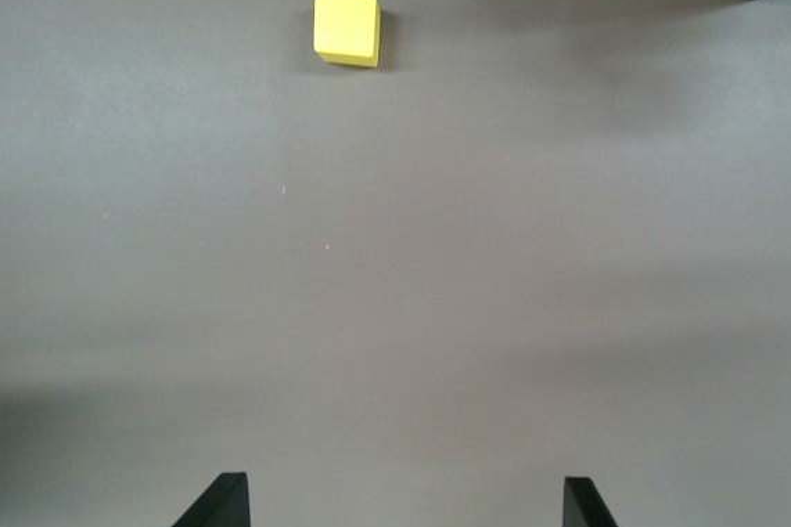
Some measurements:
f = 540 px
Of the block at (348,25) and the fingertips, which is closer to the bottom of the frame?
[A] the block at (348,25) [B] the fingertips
B
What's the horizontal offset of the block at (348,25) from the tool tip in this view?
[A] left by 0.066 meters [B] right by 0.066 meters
A
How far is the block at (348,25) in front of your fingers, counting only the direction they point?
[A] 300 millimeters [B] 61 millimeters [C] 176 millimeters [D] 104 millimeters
A
